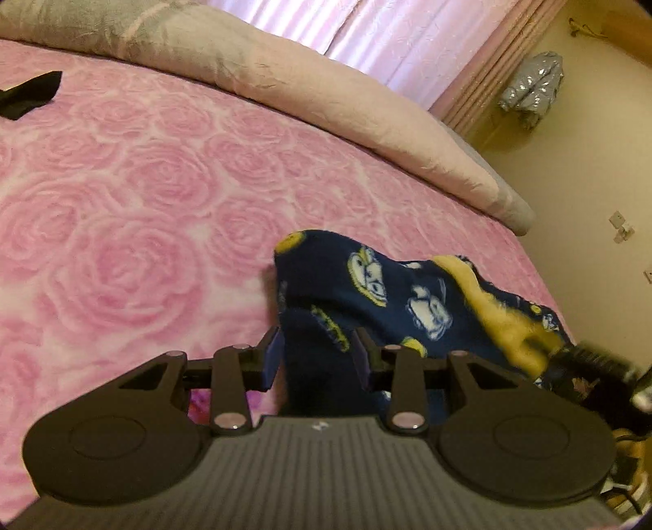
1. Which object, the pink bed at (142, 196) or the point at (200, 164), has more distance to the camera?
the point at (200, 164)
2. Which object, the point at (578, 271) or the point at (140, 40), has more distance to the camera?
the point at (578, 271)
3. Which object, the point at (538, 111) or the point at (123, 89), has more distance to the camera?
the point at (538, 111)
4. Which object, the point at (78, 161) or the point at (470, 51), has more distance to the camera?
the point at (470, 51)
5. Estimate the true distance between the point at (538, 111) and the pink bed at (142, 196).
230.3 centimetres
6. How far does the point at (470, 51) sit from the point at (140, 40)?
200.6 centimetres
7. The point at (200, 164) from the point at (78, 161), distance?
16.0 centimetres
